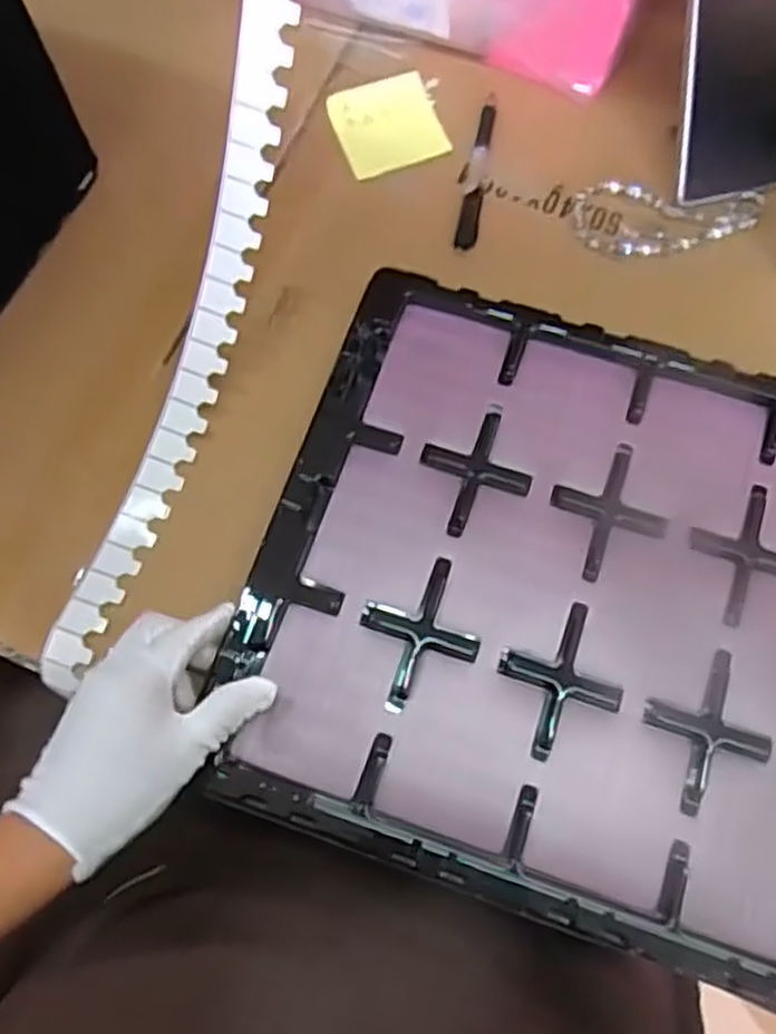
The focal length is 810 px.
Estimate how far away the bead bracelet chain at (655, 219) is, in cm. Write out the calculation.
Endpoints: (568, 211), (754, 226)
Real span: about 13.0 cm
Apparent span = sqrt((754 - 568)^2 + (226 - 211)^2) = 187 px
Distance from the camera = focal length * real span / apparent span = 810 * 13.0 / 187 = 56.3 cm
